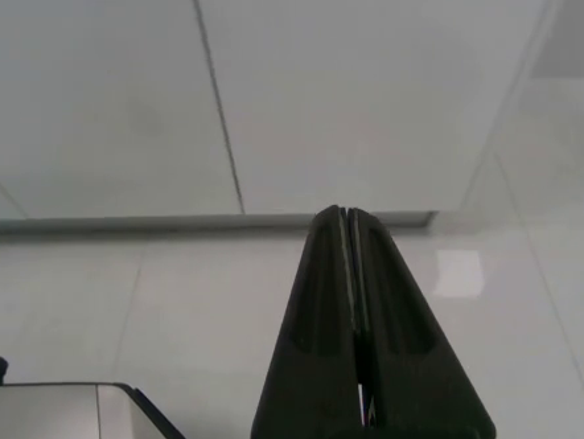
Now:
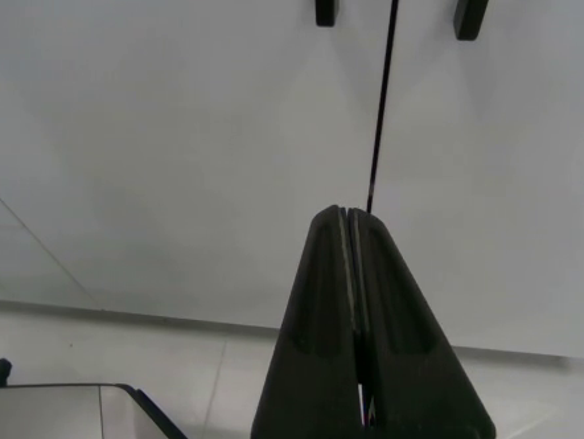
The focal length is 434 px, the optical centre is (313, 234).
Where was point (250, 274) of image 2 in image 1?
[147, 159]
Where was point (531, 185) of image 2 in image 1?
[326, 32]
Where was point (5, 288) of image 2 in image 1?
out of view
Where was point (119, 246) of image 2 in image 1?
[30, 138]
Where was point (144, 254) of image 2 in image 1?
[53, 145]
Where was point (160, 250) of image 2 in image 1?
[66, 138]
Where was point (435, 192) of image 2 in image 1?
[260, 46]
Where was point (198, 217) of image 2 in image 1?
[88, 95]
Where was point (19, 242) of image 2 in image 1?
out of view
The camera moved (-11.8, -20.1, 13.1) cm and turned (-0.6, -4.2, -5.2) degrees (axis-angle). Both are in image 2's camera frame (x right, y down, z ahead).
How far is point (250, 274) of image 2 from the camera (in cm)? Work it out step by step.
In image 1: (147, 159)
Lens distortion: small
Corrected for the turn = (147, 159) rotated by (0.6, 4.2, 5.2) degrees = (190, 143)
Disparity in y = 143 - 274 = -131 px
Pixels from centre = 143 - 234 = -91 px
Depth = (focal length × move down - pixels from centre × move ahead) / disparity = (434 × (-20.1) - (-91) × 13.1) / (-131) = (-8723.4 - (-1192.1)) / (-131) = -7531.3 / (-131) = 57.5 cm
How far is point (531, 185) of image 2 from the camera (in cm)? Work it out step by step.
In image 1: (326, 32)
Lens distortion: small
Corrected for the turn = (326, 32) rotated by (0.6, 4.2, 5.2) degrees = (377, 29)
Disparity in y = 29 - 185 = -156 px
Pixels from centre = 29 - 234 = -205 px
Depth = (focal length × move down - pixels from centre × move ahead) / disparity = (434 × (-20.1) - (-205) × 13.1) / (-156) = (-8723.4 - (-2685.5)) / (-156) = -6037.9 / (-156) = 38.7 cm
